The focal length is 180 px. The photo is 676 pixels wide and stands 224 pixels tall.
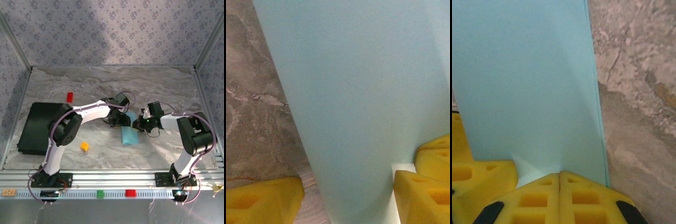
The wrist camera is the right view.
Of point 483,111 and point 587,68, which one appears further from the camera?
point 483,111

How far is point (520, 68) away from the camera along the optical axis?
82 mm

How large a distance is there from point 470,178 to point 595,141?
0.199 ft

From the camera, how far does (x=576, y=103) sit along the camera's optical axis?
72mm

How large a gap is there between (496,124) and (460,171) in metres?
0.028

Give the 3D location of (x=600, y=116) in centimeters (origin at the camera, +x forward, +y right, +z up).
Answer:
(6.7, 1.3, -0.1)

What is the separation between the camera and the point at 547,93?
79mm

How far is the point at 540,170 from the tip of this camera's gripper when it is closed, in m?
0.011

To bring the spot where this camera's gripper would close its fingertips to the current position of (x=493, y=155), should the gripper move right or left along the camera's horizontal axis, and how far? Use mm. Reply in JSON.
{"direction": "left", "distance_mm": 39}

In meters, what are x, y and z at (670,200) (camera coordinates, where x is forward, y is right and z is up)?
(0.058, 0.034, -0.028)

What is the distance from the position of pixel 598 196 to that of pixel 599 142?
0.021m

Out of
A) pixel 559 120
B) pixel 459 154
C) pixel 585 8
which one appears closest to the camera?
pixel 585 8

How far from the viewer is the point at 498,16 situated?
3.13 inches

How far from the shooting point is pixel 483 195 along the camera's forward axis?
7.5 cm

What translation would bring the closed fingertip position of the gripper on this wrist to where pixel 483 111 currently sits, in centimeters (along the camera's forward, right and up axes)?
(0.6, -4.3, 3.6)

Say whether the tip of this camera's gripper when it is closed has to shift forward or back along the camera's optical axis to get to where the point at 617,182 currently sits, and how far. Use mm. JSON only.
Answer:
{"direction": "back", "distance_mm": 23}

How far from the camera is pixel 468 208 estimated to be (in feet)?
0.223

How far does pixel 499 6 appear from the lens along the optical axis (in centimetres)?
7.8

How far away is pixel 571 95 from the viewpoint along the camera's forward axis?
0.072 m

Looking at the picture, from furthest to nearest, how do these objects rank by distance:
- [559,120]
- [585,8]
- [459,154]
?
[459,154], [559,120], [585,8]

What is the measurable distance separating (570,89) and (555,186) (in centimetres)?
4.0

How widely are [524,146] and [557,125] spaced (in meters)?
0.025

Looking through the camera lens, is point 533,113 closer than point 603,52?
No

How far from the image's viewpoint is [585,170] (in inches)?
3.13

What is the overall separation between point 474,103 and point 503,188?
0.159 feet

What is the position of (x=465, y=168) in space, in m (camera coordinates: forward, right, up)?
(0.083, -0.046, -0.026)

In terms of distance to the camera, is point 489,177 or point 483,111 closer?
point 489,177
